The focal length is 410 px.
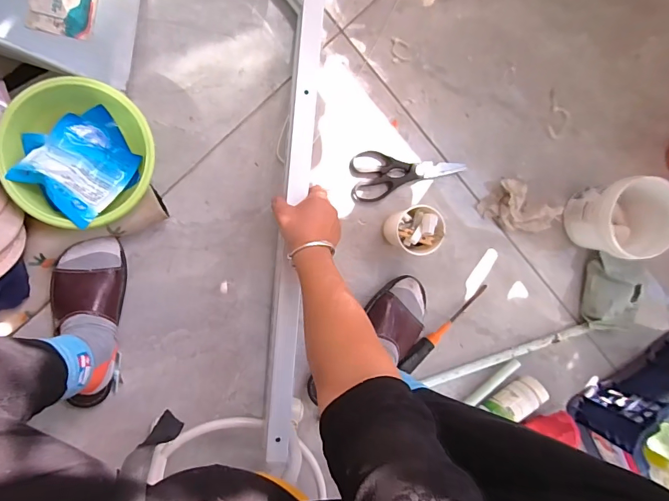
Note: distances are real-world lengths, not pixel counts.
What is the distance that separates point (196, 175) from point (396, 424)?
0.463m

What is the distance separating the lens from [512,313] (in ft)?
2.525

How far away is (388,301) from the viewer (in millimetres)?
678

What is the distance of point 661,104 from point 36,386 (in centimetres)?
103.6

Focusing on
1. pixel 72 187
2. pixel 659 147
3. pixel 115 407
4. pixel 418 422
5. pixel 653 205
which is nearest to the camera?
pixel 418 422

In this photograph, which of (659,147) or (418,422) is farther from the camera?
(659,147)

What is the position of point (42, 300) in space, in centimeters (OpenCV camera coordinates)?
(-43.8, 7.5, 55.9)

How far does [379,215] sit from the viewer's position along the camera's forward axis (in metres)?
0.693

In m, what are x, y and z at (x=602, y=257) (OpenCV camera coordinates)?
(0.444, 0.012, 0.766)

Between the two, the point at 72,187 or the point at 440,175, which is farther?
the point at 440,175

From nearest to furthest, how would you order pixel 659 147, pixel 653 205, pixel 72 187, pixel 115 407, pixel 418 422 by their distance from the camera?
pixel 418 422 → pixel 72 187 → pixel 115 407 → pixel 653 205 → pixel 659 147

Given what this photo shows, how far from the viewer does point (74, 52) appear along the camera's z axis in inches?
20.91

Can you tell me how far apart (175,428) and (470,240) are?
540 millimetres

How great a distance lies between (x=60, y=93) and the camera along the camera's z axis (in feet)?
1.807

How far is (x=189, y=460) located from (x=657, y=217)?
83.9 centimetres

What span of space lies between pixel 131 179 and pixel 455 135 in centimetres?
52.8

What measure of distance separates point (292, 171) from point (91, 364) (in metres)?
0.371

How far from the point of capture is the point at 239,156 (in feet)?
2.061

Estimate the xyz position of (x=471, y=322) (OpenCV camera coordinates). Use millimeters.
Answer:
(228, 124, 745)

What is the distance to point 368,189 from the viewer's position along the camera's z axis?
2.255 feet

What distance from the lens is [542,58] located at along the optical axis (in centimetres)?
74.3

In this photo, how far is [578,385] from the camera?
825 millimetres
